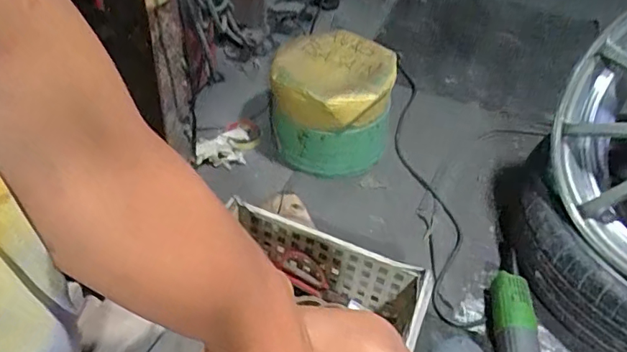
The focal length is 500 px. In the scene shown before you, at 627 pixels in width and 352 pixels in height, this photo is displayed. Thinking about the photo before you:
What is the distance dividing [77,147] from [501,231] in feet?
3.017

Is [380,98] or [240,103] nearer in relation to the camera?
[380,98]

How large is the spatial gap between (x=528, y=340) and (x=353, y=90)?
0.546 m

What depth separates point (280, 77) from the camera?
996 mm

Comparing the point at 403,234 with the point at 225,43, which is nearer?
the point at 403,234

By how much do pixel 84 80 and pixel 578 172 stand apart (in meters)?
0.761

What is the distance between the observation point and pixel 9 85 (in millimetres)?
171

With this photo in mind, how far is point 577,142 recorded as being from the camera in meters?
0.823

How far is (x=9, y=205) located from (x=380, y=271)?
2.047 ft

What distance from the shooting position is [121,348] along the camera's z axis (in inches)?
15.61

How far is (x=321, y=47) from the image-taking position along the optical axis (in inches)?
41.60

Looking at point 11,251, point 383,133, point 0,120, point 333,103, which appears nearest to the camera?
point 0,120

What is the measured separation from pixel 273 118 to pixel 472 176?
16.81 inches

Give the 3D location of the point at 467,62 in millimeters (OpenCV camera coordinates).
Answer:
(459, -337, 1497)

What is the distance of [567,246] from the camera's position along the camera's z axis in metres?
0.791

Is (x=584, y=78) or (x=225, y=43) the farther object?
(x=225, y=43)

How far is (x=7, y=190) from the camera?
18.8 centimetres

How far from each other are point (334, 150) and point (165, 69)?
1.762 ft

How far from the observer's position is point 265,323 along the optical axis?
285 millimetres

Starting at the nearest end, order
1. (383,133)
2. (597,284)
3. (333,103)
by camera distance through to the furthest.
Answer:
1. (597,284)
2. (333,103)
3. (383,133)

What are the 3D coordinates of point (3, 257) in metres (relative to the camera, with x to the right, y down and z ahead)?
(-0.124, 0.033, 0.201)

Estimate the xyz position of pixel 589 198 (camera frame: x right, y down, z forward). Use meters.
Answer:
(0.424, 0.035, 0.772)

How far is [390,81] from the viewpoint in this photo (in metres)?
0.952
